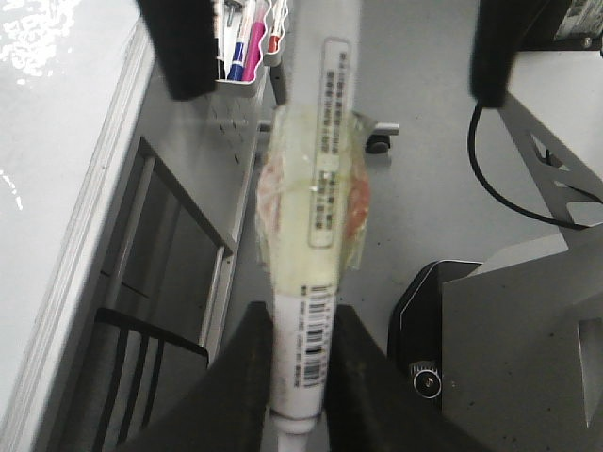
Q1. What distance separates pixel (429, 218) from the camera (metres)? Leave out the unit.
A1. 1.150

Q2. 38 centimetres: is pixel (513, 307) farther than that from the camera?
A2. Yep.

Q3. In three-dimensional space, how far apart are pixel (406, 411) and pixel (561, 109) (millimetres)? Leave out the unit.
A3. 461

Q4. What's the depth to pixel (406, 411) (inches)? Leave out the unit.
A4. 2.8

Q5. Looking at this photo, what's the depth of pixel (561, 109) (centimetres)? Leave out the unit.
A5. 45.0

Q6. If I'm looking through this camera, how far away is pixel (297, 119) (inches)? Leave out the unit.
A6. 3.9

